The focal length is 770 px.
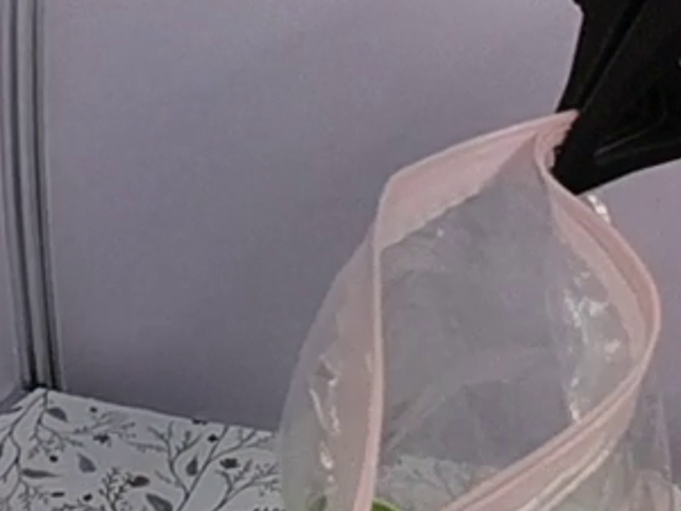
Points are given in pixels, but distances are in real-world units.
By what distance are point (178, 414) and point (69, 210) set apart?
219 millimetres

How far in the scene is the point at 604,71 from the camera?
0.252m

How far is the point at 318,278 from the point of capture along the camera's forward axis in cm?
65.8

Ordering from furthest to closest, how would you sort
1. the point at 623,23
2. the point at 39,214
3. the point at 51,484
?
the point at 39,214, the point at 51,484, the point at 623,23

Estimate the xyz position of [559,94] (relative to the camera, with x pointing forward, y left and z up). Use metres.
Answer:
(0.579, -0.171, 0.125)

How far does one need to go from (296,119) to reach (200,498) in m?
0.307

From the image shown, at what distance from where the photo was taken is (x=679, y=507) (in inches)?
20.94

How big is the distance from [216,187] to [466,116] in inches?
8.59

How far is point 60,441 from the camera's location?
23.51 inches

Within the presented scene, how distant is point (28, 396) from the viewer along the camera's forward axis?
69.7 centimetres

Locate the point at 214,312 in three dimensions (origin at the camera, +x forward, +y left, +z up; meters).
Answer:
(0.685, 0.112, -0.051)

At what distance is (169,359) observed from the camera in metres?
0.707

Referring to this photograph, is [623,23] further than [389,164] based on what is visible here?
No

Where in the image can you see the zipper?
(643, 323)

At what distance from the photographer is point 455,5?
1.886 feet

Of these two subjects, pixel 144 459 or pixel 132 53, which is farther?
pixel 132 53

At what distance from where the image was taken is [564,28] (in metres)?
0.565

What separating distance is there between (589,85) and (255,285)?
45.3 centimetres
